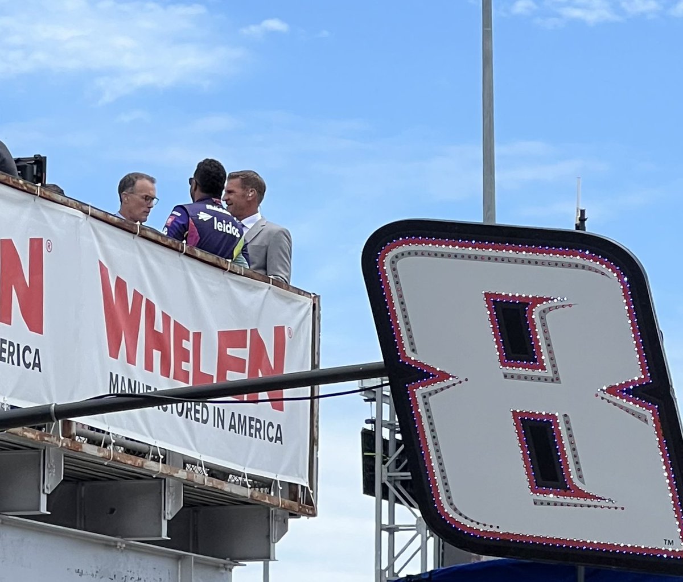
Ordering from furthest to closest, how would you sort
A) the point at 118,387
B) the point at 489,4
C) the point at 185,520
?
the point at 489,4 > the point at 185,520 > the point at 118,387

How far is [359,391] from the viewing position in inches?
398

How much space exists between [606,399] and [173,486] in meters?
4.30

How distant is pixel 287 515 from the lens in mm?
14242

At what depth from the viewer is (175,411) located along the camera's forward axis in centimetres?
1243

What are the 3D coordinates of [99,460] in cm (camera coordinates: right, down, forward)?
(-161, 113, 1153)

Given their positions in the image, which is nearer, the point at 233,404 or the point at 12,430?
the point at 12,430

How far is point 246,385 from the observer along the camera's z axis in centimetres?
918

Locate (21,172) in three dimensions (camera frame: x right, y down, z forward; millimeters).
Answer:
(-2163, -805, 11719)

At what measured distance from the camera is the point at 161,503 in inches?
484

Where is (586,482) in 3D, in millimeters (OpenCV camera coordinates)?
(1314, 1029, 9289)

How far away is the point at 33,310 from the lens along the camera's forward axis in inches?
435

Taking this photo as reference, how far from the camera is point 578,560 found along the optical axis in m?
9.28

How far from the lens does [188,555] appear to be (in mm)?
13320

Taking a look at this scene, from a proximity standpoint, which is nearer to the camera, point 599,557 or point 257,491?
point 599,557

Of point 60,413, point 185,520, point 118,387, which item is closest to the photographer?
point 60,413

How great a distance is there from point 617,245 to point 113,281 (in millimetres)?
4187

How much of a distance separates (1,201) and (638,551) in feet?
14.8

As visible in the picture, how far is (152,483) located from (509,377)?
12.8ft

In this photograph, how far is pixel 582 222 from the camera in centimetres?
1638

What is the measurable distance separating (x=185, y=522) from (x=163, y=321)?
7.73 ft

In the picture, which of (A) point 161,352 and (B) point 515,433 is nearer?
(B) point 515,433

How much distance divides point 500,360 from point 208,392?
1.59 metres
